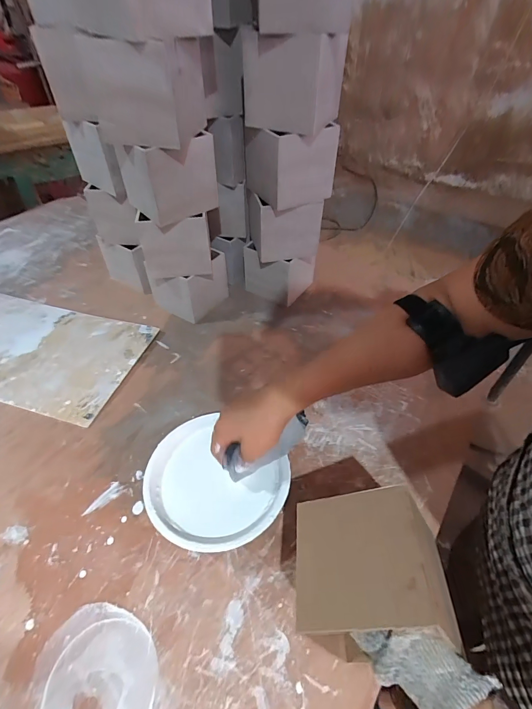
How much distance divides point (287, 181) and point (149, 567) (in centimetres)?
56.6

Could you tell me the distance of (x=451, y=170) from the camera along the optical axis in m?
1.88

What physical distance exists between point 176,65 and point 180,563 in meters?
0.60

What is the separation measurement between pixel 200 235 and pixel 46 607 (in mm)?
533

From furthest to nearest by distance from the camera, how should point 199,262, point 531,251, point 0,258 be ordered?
point 0,258 → point 199,262 → point 531,251

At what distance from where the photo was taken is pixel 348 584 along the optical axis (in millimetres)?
287

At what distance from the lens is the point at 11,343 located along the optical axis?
2.165ft

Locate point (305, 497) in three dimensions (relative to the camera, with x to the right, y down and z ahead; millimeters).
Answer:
(51, 187, 462)

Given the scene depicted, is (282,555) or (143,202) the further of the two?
(143,202)

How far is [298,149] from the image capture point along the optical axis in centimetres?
51.9

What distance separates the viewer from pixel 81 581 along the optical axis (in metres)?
0.40

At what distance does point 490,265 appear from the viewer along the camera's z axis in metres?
0.29

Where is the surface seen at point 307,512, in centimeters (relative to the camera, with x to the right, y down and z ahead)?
(4.1, 15.8, 35.2)

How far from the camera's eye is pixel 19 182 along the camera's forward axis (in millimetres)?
1555

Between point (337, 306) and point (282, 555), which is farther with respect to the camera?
point (337, 306)

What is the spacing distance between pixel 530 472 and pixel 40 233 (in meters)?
1.14

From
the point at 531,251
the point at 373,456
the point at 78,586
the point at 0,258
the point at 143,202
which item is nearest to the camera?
the point at 531,251

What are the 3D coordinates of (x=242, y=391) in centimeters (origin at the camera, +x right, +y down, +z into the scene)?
(-3.9, 6.2, 59.2)

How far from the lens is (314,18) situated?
41.4 centimetres

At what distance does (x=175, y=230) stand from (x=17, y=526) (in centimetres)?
46.5

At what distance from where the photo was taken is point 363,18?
139.6 cm

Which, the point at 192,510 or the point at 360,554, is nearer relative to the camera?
the point at 360,554

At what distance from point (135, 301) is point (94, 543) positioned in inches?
18.58
